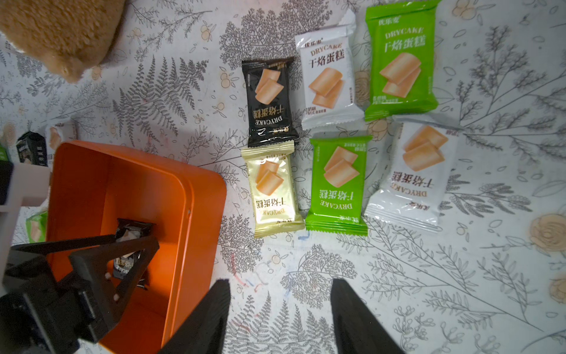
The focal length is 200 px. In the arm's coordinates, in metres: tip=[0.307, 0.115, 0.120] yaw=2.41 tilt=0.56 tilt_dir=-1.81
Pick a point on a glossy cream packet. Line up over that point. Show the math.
Glossy cream packet: pixel (268, 159)
Where the gripper would land: (312, 235)
Offset right in the image ≈ -0.037 m
Offset up in the image ≈ 0.069 m
Image right, in the arm's axes = (cos(yaw), sin(yaw)) = (cos(2.41), sin(2.41)) = (-0.744, 0.668)
Image up, in the arm's axes = (-sin(yaw), cos(yaw)) = (-0.668, -0.744)
Move = offset right · image right + offset up · image up = -0.037 · (-0.744, 0.668) + 0.069 · (-0.668, -0.744) = (-0.019, -0.076) m
New position = tip + move = (0.307, 0.115) + (-0.019, -0.076) = (0.288, 0.039) m
Length of the move = √((-0.019)² + (-0.076)²) = 0.078 m
Lined up before the move (within 0.02 m)? 0.078 ≥ 0.02, so no
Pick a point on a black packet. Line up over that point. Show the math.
Black packet: pixel (270, 118)
Where the gripper would land: (312, 235)
Offset right in the image ≈ -0.037 m
Offset up in the image ≈ 0.105 m
Image right, in the arm's axes = (cos(yaw), sin(yaw)) = (cos(2.41), sin(2.41)) = (-0.744, 0.668)
Image up, in the arm's axes = (-sin(yaw), cos(yaw)) = (-0.668, -0.744)
Move = offset right · image right + offset up · image up = -0.037 · (-0.744, 0.668) + 0.105 · (-0.668, -0.744) = (-0.043, -0.103) m
New position = tip + move = (0.307, 0.115) + (-0.043, -0.103) = (0.264, 0.012) m
Length of the move = √((-0.043)² + (-0.103)²) = 0.112 m
Lined up before the move (within 0.02 m)? 0.112 ≥ 0.02, so no
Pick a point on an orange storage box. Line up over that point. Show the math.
Orange storage box: pixel (110, 182)
Where the gripper would land: (312, 235)
Offset right in the image ≈ -0.273 m
Offset up in the image ≈ 0.048 m
Image right, in the arm's axes = (cos(yaw), sin(yaw)) = (cos(2.41), sin(2.41)) = (-0.744, 0.668)
Image up, in the arm's axes = (-sin(yaw), cos(yaw)) = (-0.668, -0.744)
Move = offset right · image right + offset up · image up = -0.273 · (-0.744, 0.668) + 0.048 · (-0.668, -0.744) = (0.171, -0.218) m
New position = tip + move = (0.307, 0.115) + (0.171, -0.218) = (0.478, -0.103) m
Length of the move = √(0.171² + (-0.218)²) = 0.277 m
Lined up before the move (within 0.02 m)? 0.277 ≥ 0.02, so no
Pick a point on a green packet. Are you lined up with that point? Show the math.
Green packet: pixel (399, 24)
Where the gripper would land: (312, 235)
Offset right in the image ≈ 0.073 m
Offset up in the image ≈ 0.166 m
Image right, in the arm's axes = (cos(yaw), sin(yaw)) = (cos(2.41), sin(2.41)) = (-0.744, 0.668)
Image up, in the arm's axes = (-sin(yaw), cos(yaw)) = (-0.668, -0.744)
Move = offset right · image right + offset up · image up = 0.073 · (-0.744, 0.668) + 0.166 · (-0.668, -0.744) = (-0.165, -0.075) m
New position = tip + move = (0.307, 0.115) + (-0.165, -0.075) = (0.142, 0.040) m
Length of the move = √((-0.165)² + (-0.075)²) = 0.181 m
Lined up (within 0.02 m)? 0.181 ≥ 0.02, so no
